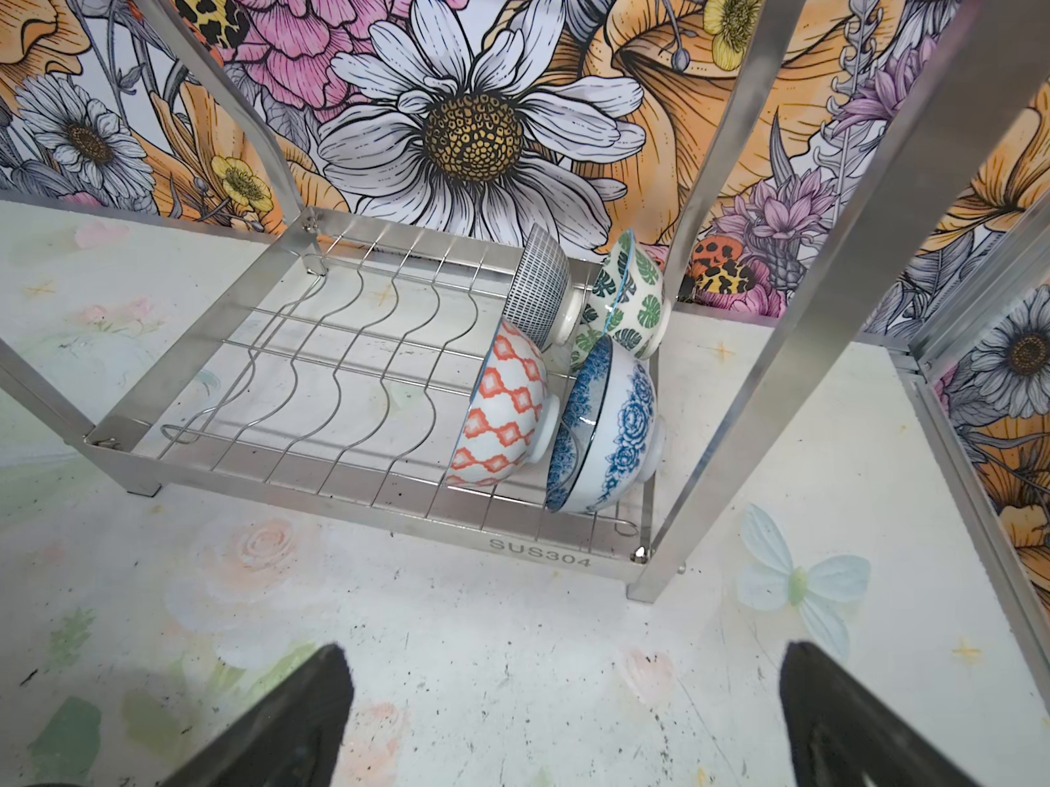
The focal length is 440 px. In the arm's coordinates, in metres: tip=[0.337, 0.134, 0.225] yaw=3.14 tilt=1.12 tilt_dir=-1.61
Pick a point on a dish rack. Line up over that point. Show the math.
Dish rack: pixel (541, 545)
Where the gripper would land: (530, 739)
Offset right in the picture ≈ 0.001 m
Offset up in the picture ≈ 0.091 m
Picture right, in the arm's axes = (cos(yaw), sin(yaw)) = (cos(3.14), sin(3.14)) = (-1.000, 0.002)
Picture up, in the arm's axes = (-sin(yaw), cos(yaw)) = (-0.002, -1.000)
Move = offset right · picture right + offset up · picture up = 0.001 · (-1.000, 0.002) + 0.091 · (-0.002, -1.000) = (-0.001, -0.091) m
New position = tip + move = (0.337, 0.134) + (-0.001, -0.091) = (0.336, 0.043) m
Distance to move = √((-0.001)² + (-0.091)²) = 0.091 m
Lined up to begin with (within 0.02 m)? 0.091 ≥ 0.02, so no
